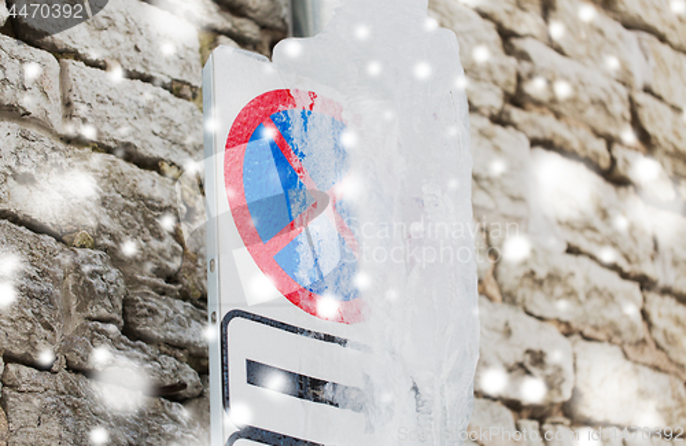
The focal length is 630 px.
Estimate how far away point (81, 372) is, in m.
0.88
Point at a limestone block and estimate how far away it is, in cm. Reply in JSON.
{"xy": [574, 294], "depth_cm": 147.2}
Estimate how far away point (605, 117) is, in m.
1.64
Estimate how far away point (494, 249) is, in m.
1.42
